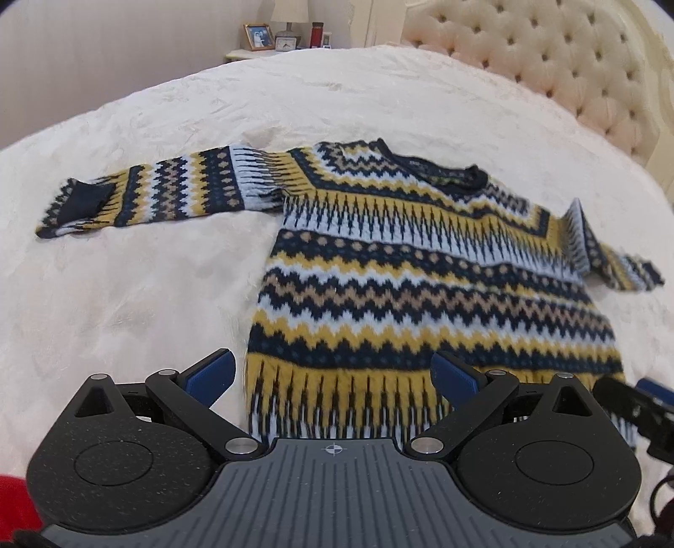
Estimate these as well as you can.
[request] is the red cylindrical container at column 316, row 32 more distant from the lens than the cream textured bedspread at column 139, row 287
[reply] yes
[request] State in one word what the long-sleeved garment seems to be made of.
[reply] Wool
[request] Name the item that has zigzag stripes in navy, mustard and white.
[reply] It is a long-sleeved knitted sweater.
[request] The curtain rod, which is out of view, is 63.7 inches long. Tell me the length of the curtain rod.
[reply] The curtain rod is 63.7 inches long.
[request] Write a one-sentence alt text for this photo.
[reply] A patterned sweater lies spread out on a cream-covered bed, with a black robotic gripper in the foreground.
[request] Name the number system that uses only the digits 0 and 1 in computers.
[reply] The binary system
